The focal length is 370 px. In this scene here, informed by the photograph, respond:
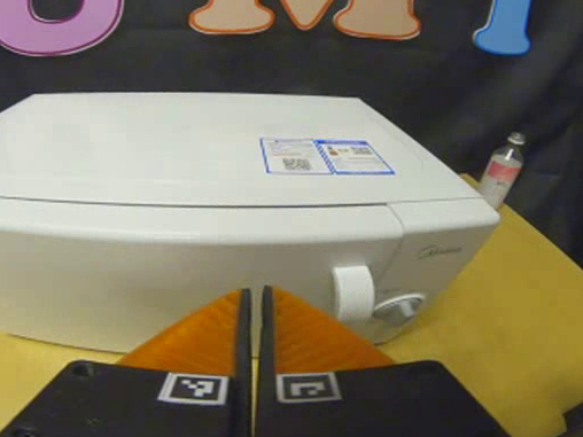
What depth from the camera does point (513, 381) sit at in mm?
315

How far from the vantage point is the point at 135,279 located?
0.575 ft

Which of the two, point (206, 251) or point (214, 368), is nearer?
point (214, 368)

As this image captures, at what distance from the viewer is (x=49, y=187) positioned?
0.164 metres

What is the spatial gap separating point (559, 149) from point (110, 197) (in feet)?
2.613

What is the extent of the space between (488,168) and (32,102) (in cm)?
64.7

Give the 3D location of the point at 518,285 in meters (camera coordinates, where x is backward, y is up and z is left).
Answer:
(-0.453, -0.123, -0.327)

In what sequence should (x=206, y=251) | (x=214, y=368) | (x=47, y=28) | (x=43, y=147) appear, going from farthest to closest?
1. (x=47, y=28)
2. (x=43, y=147)
3. (x=206, y=251)
4. (x=214, y=368)

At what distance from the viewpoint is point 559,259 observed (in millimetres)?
503

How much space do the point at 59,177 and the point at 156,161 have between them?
59mm

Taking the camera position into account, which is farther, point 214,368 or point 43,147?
point 43,147

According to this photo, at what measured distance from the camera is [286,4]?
0.430m

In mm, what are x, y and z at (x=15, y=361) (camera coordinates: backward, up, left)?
(-274, -187, 272)

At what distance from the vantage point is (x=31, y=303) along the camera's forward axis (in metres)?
0.198

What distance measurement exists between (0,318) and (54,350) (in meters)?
0.097

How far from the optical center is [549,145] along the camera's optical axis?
0.599m

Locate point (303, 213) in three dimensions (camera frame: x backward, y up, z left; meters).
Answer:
(-0.179, 0.002, -0.006)

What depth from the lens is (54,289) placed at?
18.2 cm

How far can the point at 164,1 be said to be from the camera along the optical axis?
0.409 meters

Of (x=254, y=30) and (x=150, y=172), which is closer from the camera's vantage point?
(x=150, y=172)

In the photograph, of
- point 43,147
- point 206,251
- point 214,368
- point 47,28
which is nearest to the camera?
point 214,368

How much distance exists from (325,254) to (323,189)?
0.143 feet

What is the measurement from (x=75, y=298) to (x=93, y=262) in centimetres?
5.5
